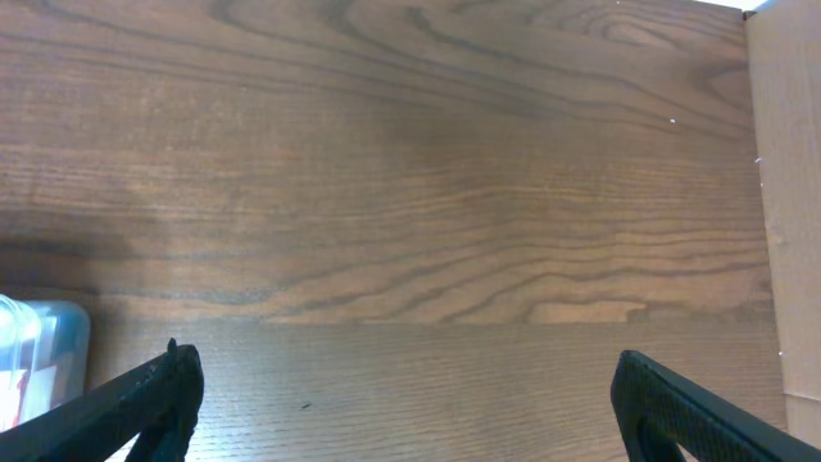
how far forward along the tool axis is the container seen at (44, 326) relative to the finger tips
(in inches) 4.9 in
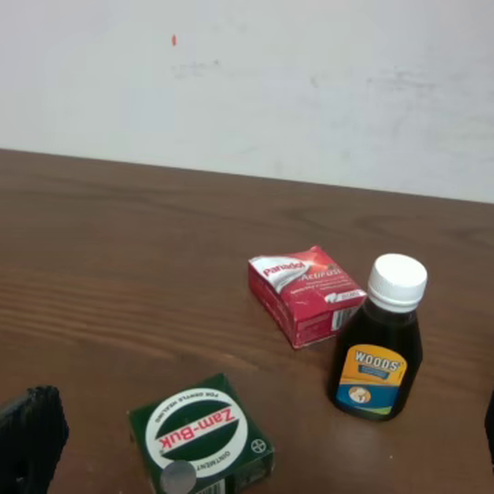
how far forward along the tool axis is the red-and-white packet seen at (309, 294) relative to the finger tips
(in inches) 8.7 in
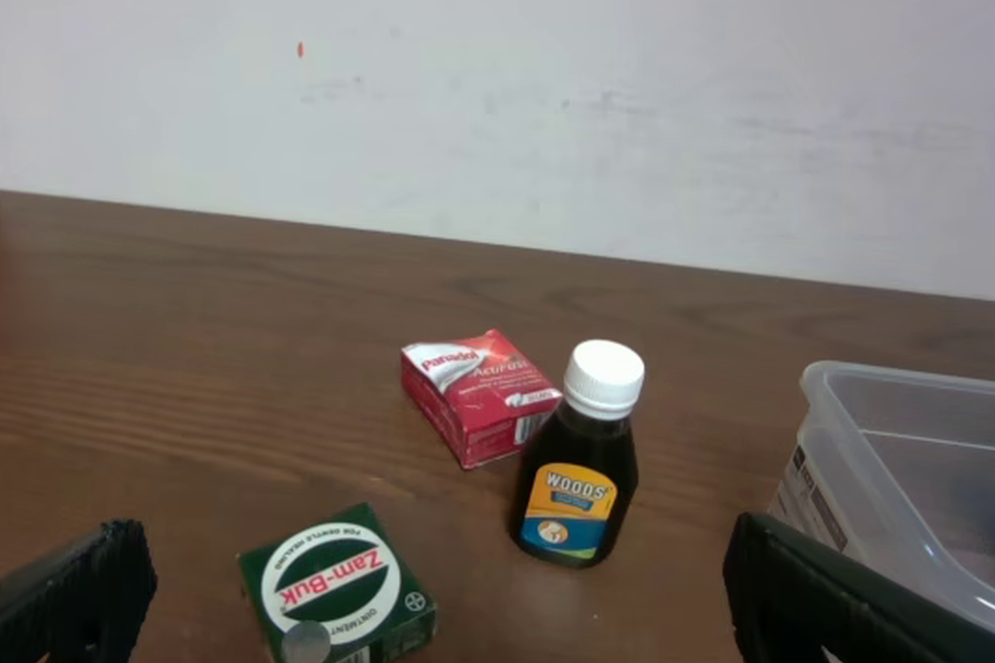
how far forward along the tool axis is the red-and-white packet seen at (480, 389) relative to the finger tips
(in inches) 9.0 in
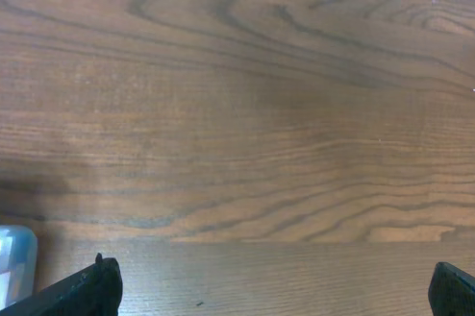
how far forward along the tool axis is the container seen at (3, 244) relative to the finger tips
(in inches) 4.9 in
